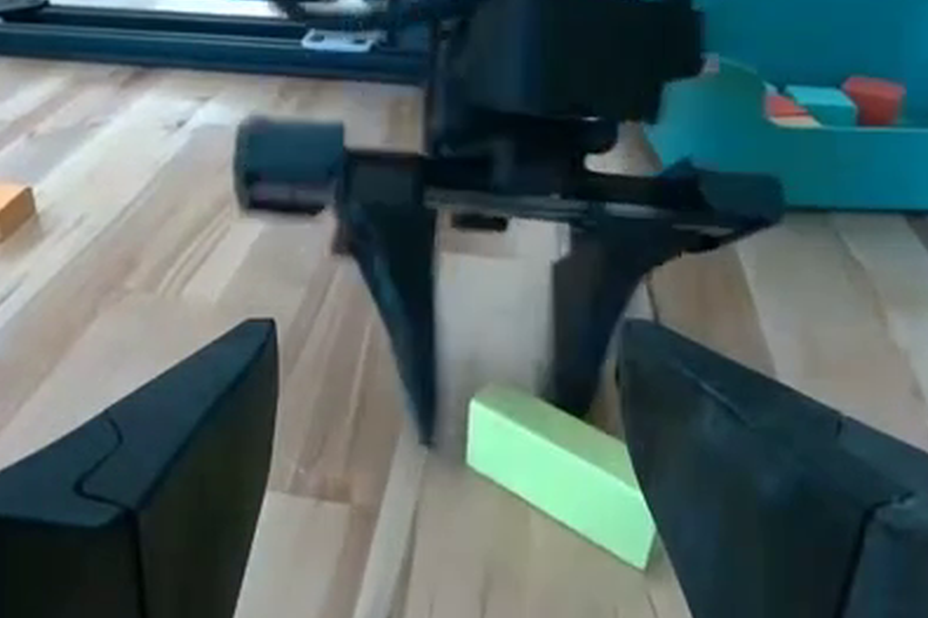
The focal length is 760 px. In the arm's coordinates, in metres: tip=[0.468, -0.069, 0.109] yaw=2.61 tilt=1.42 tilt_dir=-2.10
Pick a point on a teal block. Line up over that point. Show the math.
Teal block: at (828, 102)
Going straight down, the gripper lands: below the picture
Offset right in the picture ≈ 0.230 m
Offset up in the picture ≈ 0.308 m
Picture right, in the arm's axes = (cos(yaw), sin(yaw)) = (cos(2.61), sin(2.61)) = (-0.862, 0.507)
Picture up, in the arm's axes = (-sin(yaw), cos(yaw)) = (-0.507, -0.862)
Move = offset right · picture right + offset up · picture up = 0.230 · (-0.862, 0.507) + 0.308 · (-0.507, -0.862) = (-0.354, -0.149) m
Goal = tip + move = (0.468, -0.069) + (-0.354, -0.149) = (0.114, -0.218) m
Length of the move = √((-0.354)² + (-0.149)²) = 0.384 m
Already lined up (within 0.02 m)? 0.384 ≥ 0.02, so no
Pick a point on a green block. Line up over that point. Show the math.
Green block: at (560, 464)
Going straight down, the gripper lands: below the picture
Offset right in the picture ≈ 0.039 m
Offset up in the picture ≈ 0.069 m
Picture right, in the arm's axes = (cos(yaw), sin(yaw)) = (cos(2.61), sin(2.61)) = (-0.862, 0.507)
Picture up, in the arm's axes = (-sin(yaw), cos(yaw)) = (-0.507, -0.862)
Move = offset right · picture right + offset up · picture up = 0.039 · (-0.862, 0.507) + 0.069 · (-0.507, -0.862) = (-0.069, -0.040) m
Goal = tip + move = (0.468, -0.069) + (-0.069, -0.040) = (0.399, -0.109) m
Length of the move = √((-0.069)² + (-0.040)²) = 0.080 m
Already lined up (within 0.02 m)? 0.080 ≥ 0.02, so no
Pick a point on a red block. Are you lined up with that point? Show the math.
Red block: at (875, 92)
Going straight down, the gripper lands: below the picture
Offset right in the picture ≈ 0.263 m
Offset up in the picture ≈ 0.320 m
Picture right, in the arm's axes = (cos(yaw), sin(yaw)) = (cos(2.61), sin(2.61)) = (-0.862, 0.507)
Picture up, in the arm's axes = (-sin(yaw), cos(yaw)) = (-0.507, -0.862)
Move = offset right · picture right + offset up · picture up = 0.263 · (-0.862, 0.507) + 0.320 · (-0.507, -0.862) = (-0.389, -0.142) m
Goal = tip + move = (0.468, -0.069) + (-0.389, -0.142) = (0.079, -0.211) m
Length of the move = √((-0.389)² + (-0.142)²) = 0.414 m
Lined up (within 0.02 m)? 0.414 ≥ 0.02, so no
